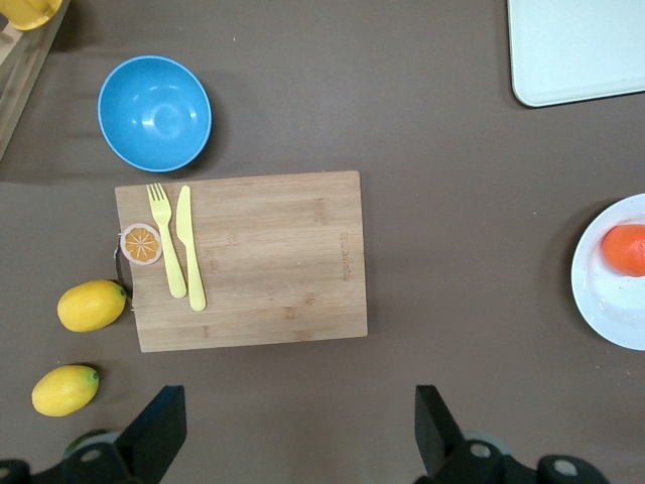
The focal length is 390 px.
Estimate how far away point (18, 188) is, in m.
0.525
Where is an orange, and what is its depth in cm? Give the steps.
Pixel: (623, 242)
Opposite edges: (623, 225), (623, 273)
Apparent size = 273 - 225 = 48 px
Real size ~ 7.0 cm
Distance from the camera = focal length * real size / apparent size = 390 * 7.0 / 48 = 56.9 cm
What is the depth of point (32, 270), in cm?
54.5
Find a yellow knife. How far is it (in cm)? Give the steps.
Pixel: (184, 214)
Opposite edges: (180, 190), (197, 311)
Apparent size = sqrt((197 - 180)**2 + (311 - 190)**2) = 122 px
Real size ~ 16.8 cm
Distance from the camera = focal length * real size / apparent size = 390 * 16.8 / 122 = 53.7 cm
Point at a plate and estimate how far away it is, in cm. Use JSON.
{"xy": [610, 297], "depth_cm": 58.2}
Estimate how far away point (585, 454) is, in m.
0.629
